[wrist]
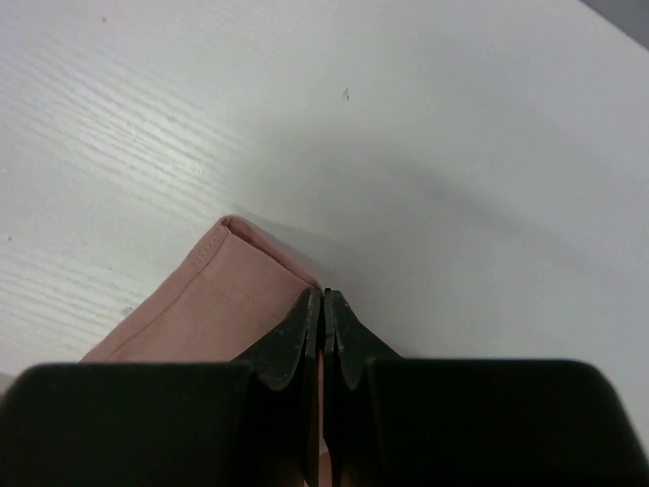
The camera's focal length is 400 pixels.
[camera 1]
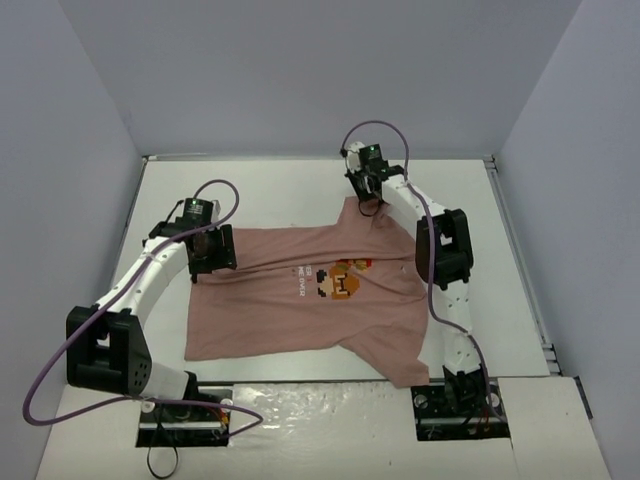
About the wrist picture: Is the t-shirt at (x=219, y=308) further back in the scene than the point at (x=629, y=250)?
No
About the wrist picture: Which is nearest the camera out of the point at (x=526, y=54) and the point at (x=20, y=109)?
The point at (x=20, y=109)
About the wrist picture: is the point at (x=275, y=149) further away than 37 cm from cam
No
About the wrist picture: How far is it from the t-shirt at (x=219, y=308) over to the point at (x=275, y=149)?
6.9 cm
